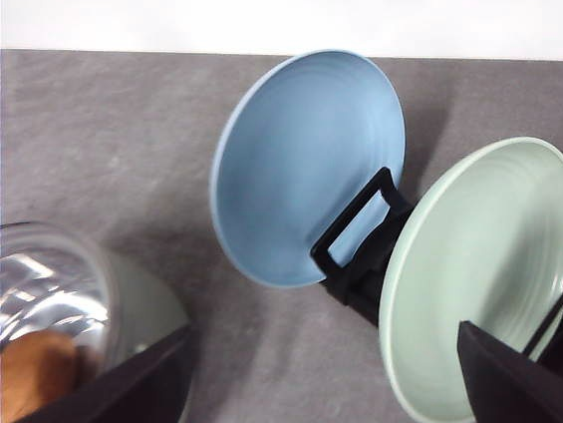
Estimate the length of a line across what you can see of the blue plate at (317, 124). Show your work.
True size ≈ 19.5 cm
Edge pixels: (229, 257), (376, 67)
Apparent size = sqrt((376 - 229)^2 + (257 - 67)^2) = 240 px
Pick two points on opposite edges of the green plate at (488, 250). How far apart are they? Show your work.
True size ≈ 19.0 cm
Edge pixels: (392, 386), (558, 151)
Apparent size = sqrt((558 - 392)^2 + (386 - 151)^2) = 288 px
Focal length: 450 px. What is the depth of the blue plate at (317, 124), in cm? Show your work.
Depth = focal length * true size / apparent size = 450 * 19.5 / 240 = 36.6 cm
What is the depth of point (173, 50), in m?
0.69
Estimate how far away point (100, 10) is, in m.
0.67
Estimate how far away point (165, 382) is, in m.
0.10
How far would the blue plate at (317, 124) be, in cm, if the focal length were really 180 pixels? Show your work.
Depth = focal length * true size / apparent size = 180 * 19.5 / 240 = 14.6 cm
